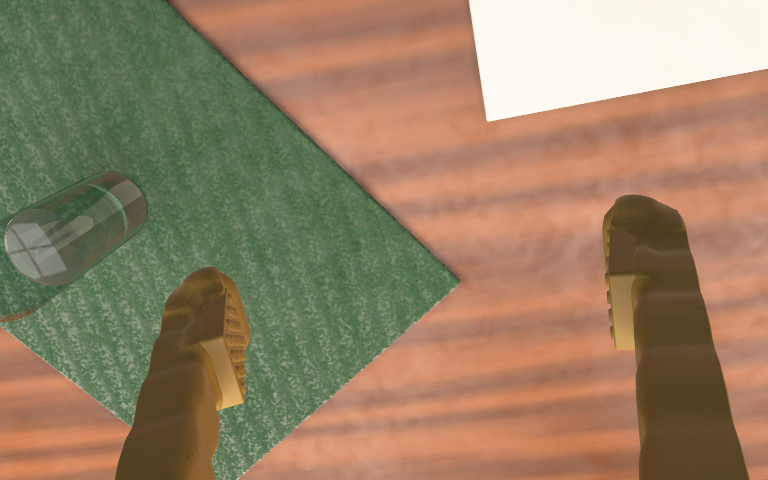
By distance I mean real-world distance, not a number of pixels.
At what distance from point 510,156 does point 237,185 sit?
254 mm

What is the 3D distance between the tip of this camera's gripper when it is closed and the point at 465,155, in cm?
42.1

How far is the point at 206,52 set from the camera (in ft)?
1.826

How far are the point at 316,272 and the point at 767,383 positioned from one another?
0.466 metres

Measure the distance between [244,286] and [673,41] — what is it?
44.7 cm

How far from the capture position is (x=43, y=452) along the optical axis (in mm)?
727

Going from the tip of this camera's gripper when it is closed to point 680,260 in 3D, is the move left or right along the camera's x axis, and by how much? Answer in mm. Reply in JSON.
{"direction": "right", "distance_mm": 52}

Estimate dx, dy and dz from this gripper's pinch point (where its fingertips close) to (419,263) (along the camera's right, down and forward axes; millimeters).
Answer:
(25, 13, 438)

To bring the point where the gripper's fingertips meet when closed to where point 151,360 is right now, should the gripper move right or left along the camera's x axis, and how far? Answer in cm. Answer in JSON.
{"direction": "left", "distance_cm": 5.9}

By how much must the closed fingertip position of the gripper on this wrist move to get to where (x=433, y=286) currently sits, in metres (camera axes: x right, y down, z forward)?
(0.039, 0.036, 0.445)

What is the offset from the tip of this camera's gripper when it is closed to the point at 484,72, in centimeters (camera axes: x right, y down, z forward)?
(7.8, -15.4, 37.8)

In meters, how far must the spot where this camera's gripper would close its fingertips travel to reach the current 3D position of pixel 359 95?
0.420

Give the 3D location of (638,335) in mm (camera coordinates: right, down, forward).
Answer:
(44, 17, 111)

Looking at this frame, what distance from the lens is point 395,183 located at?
1.947ft

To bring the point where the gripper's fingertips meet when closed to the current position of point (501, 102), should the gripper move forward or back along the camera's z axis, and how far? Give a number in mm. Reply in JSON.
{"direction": "forward", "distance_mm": 385}

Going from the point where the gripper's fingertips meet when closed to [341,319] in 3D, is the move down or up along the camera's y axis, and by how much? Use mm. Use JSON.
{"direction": "down", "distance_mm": 71}

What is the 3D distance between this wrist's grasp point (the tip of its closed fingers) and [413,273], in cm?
44.3

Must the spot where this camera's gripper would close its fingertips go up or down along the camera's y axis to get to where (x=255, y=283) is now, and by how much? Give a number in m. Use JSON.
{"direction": "down", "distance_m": 0.034}

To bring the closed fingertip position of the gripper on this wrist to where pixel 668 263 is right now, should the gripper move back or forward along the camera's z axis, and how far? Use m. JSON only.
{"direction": "back", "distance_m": 0.043}

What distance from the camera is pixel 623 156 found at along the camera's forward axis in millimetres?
572
